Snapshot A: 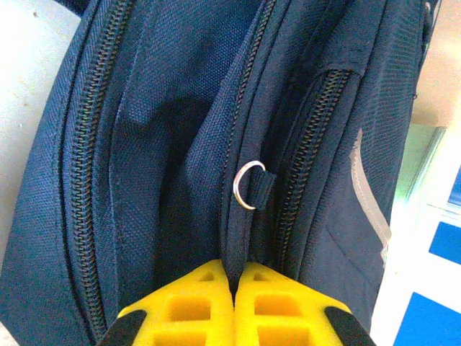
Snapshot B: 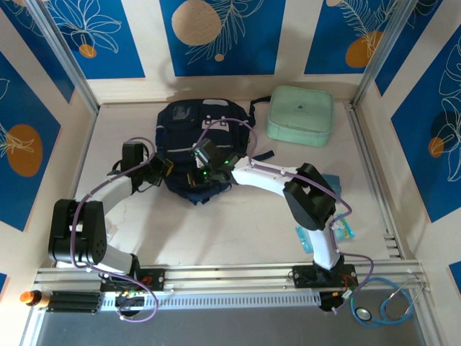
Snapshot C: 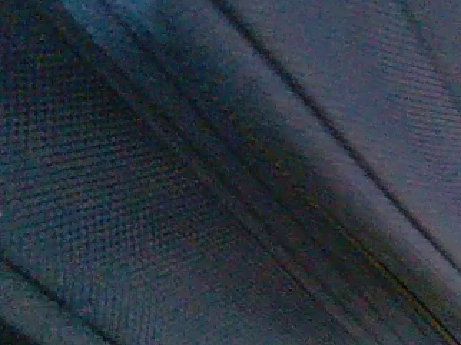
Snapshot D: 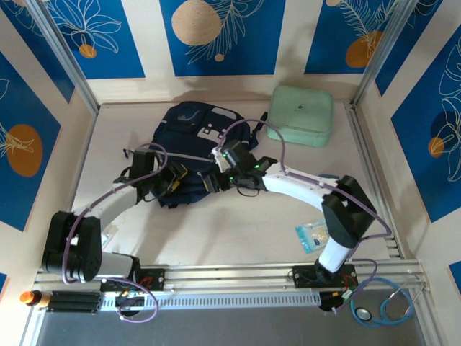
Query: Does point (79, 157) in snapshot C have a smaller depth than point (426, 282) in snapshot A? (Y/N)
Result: Y.
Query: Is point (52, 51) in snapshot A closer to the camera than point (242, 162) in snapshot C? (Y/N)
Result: N.
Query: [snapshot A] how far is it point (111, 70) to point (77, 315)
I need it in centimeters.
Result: Approx. 8.4 cm.
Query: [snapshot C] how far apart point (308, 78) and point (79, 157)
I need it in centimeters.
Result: Approx. 3.1 cm.
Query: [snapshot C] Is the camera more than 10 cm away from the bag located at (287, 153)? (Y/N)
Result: N.
